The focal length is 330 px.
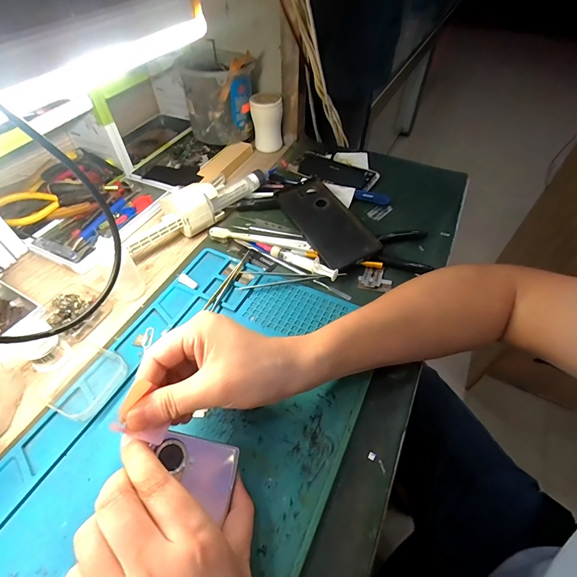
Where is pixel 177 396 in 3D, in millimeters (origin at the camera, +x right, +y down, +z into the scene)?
(-74, 72, 220)

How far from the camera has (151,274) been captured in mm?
413

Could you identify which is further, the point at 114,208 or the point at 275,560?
the point at 114,208

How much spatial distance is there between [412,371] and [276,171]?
0.35m

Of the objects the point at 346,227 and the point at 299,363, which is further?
the point at 346,227

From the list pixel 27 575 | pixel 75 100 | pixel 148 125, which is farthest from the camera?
pixel 148 125

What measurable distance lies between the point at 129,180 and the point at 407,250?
1.420ft

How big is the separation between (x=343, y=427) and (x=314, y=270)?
177 millimetres

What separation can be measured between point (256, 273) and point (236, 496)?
9.07 inches

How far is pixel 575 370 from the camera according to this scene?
28.2 centimetres

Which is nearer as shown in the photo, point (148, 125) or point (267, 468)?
point (267, 468)

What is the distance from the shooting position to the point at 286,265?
0.41 meters

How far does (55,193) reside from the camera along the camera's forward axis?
454 millimetres

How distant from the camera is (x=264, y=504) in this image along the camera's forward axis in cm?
25.3

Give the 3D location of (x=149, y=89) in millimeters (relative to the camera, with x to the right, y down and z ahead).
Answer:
(-264, -378, 627)

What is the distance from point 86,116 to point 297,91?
31.8 cm

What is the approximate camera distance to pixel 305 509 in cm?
25.1

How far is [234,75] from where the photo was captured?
1.648 ft

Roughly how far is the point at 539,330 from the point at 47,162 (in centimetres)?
64.1

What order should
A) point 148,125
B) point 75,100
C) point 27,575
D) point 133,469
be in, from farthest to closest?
1. point 148,125
2. point 75,100
3. point 27,575
4. point 133,469

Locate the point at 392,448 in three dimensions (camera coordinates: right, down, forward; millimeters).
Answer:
(88, 135, 278)

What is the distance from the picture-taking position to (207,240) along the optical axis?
1.458ft

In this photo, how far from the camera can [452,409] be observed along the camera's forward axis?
1.835 ft
